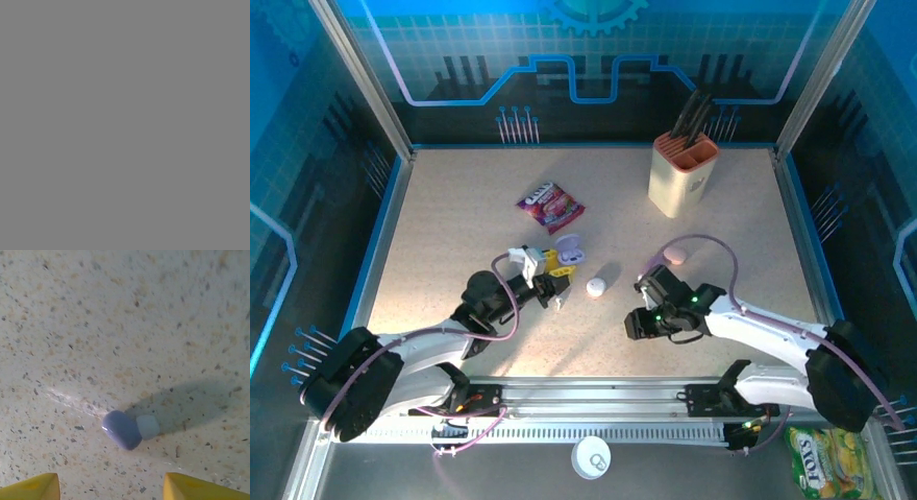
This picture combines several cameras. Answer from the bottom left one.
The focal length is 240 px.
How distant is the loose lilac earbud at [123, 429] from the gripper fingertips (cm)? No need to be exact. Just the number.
3
